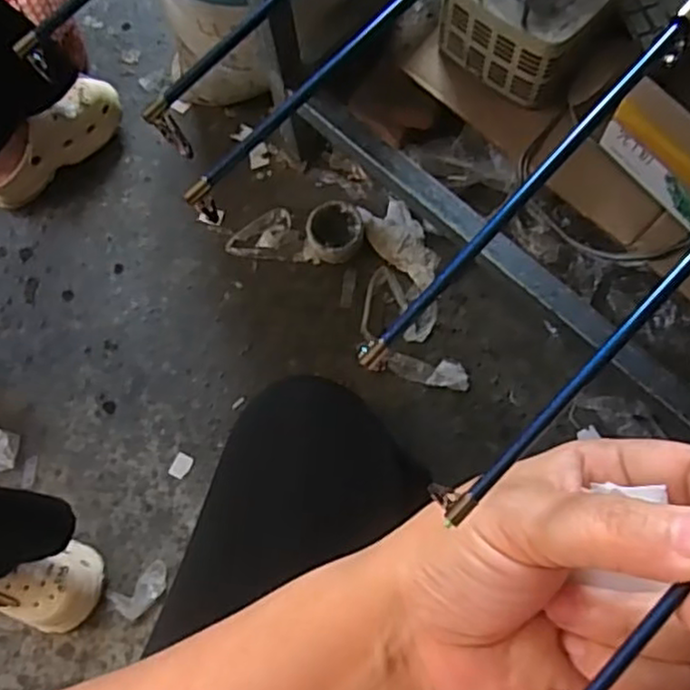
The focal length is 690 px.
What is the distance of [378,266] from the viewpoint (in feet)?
3.413

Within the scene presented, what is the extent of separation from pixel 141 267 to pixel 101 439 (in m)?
0.276

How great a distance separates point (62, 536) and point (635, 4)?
3.355 ft

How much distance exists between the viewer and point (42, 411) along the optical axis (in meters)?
1.011

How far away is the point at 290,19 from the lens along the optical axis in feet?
2.731

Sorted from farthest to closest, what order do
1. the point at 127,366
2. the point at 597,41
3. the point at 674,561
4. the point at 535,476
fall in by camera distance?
the point at 127,366
the point at 597,41
the point at 535,476
the point at 674,561

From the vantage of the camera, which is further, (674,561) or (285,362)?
(285,362)

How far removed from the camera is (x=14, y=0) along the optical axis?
0.927 meters

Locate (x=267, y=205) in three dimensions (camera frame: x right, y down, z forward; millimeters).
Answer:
(-123, -221, 1084)

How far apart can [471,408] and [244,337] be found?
350mm

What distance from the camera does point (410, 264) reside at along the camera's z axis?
1.045 meters

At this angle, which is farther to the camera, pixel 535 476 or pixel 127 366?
pixel 127 366

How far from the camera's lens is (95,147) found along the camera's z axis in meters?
1.111

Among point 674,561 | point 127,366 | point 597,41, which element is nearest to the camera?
point 674,561

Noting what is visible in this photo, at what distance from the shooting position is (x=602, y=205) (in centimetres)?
90.7

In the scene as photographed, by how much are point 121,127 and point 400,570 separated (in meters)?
1.083

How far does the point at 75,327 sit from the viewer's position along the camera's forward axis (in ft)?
3.431

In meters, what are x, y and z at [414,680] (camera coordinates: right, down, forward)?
(0.021, 0.103, 0.211)

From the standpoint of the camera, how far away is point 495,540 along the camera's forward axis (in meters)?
0.185

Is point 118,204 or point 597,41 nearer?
point 597,41

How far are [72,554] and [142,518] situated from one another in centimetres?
10.3

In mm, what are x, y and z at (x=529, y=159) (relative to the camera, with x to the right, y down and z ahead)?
(250, -253, 938)

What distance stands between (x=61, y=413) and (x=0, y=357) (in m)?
0.136
